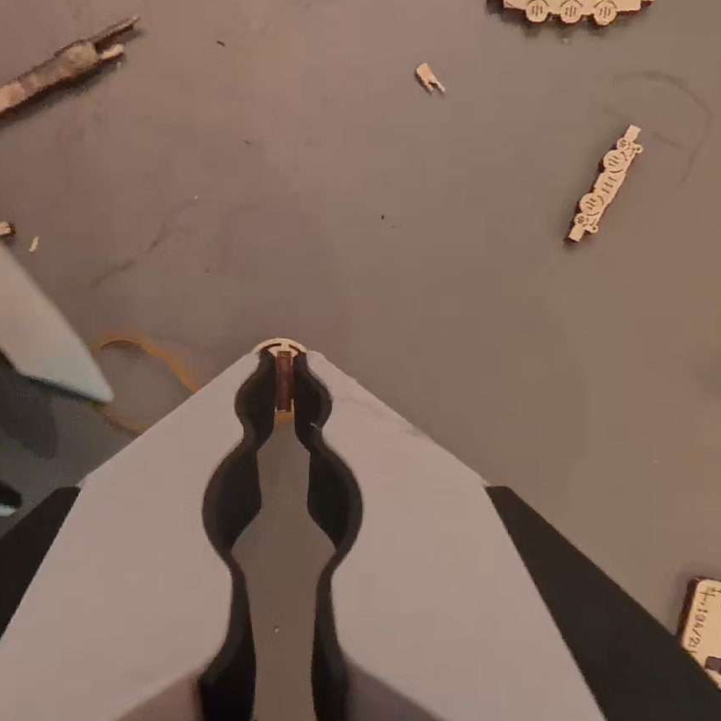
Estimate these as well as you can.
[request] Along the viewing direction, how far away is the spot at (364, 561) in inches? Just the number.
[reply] 3.2
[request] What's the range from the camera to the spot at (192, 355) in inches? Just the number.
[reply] 7.5
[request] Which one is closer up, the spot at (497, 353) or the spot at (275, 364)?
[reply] spot at (275, 364)
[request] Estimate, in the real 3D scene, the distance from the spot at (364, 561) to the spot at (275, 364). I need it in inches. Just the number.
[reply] 2.5
